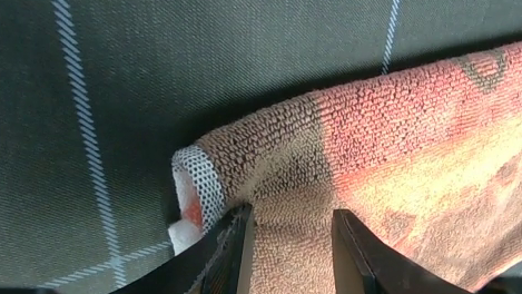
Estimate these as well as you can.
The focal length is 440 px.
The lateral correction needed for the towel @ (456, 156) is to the right.
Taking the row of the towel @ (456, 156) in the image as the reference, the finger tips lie below it.
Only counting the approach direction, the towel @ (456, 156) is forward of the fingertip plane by 1.5 in.
